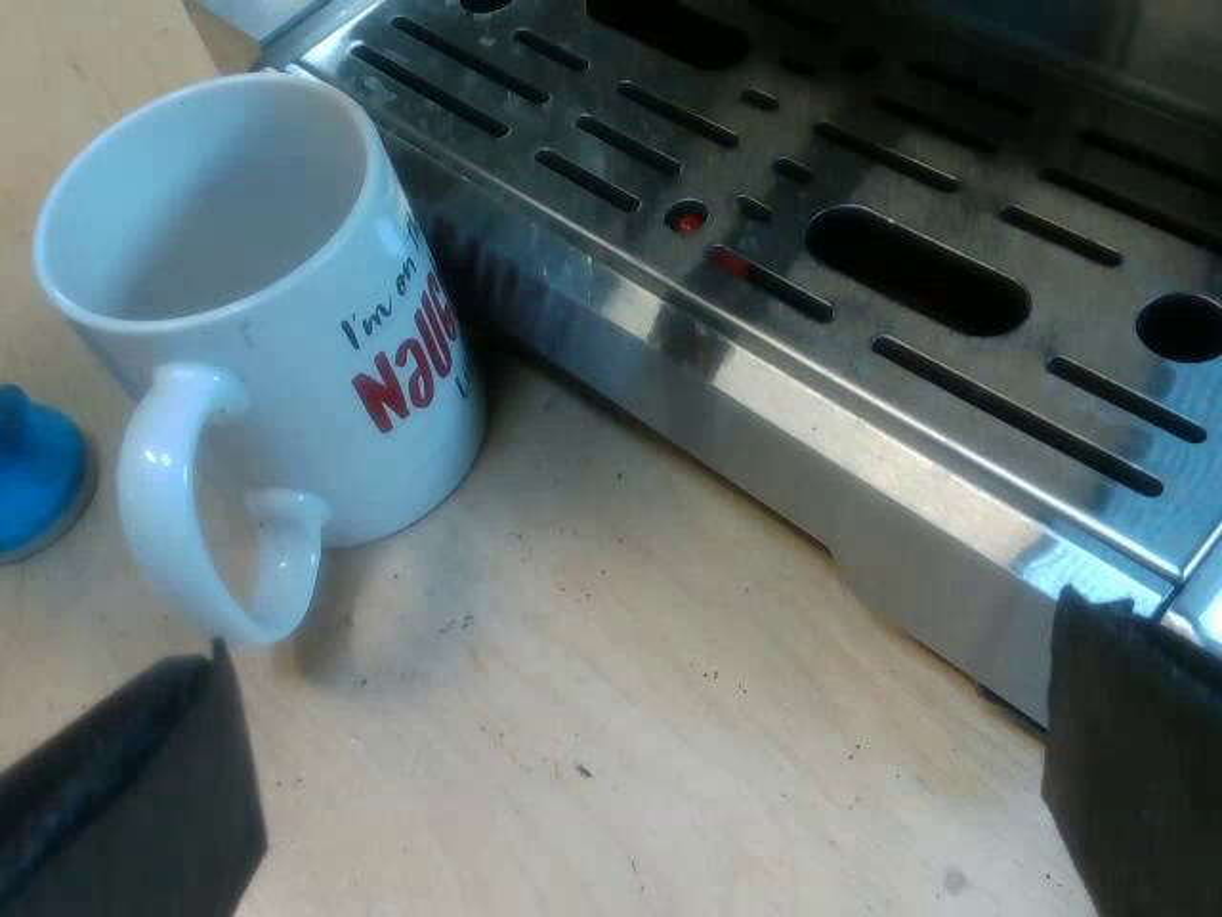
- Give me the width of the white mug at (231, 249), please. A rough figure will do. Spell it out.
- seventy-four millimetres
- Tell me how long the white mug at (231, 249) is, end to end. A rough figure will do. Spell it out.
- one hundred eighteen millimetres
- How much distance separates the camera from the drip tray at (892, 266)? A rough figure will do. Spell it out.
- two hundred seventy-nine millimetres
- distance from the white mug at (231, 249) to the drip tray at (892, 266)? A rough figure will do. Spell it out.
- one hundred seventy millimetres
